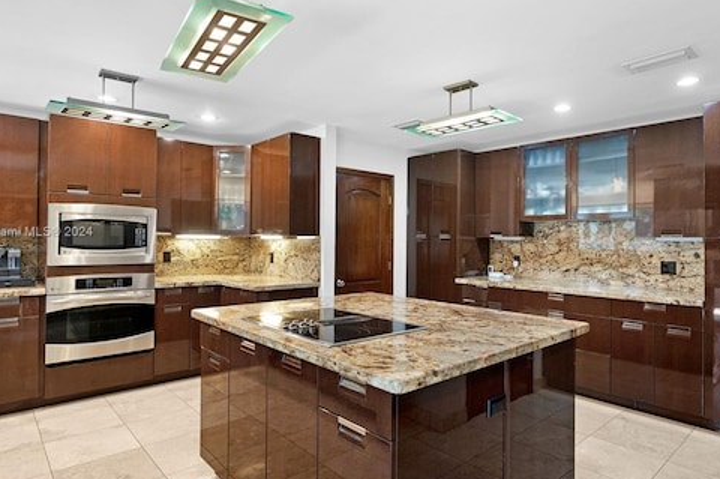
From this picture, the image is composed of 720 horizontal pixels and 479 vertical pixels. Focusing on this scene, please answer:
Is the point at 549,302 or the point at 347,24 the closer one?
the point at 347,24

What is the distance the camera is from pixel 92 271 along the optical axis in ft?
12.9

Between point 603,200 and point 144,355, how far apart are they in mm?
4376

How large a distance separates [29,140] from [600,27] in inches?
170

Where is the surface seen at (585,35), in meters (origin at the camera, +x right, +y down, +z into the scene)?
(1.19, -1.08, 2.34)

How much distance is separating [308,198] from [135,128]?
1.64 m

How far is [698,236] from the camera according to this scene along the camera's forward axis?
3507 millimetres

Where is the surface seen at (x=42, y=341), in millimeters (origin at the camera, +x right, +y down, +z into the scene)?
(-2496, 803, 3743)

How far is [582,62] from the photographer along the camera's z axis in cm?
270

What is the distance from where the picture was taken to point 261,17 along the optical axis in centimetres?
161

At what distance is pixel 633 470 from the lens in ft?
8.73

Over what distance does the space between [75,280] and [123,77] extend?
1764 millimetres

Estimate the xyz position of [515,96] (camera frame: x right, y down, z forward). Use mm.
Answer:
(1174, -1075, 3377)

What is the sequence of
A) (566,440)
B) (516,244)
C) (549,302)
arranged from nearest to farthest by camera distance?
1. (566,440)
2. (549,302)
3. (516,244)

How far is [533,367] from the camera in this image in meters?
2.01

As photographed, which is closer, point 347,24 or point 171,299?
point 347,24

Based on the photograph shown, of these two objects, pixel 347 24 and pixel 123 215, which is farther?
pixel 123 215

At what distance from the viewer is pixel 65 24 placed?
2373 millimetres

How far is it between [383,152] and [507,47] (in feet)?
9.38

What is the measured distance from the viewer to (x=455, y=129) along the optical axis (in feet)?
10.2

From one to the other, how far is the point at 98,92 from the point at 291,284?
216cm

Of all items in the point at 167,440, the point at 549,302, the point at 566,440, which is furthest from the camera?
the point at 549,302

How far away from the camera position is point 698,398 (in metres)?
3.22
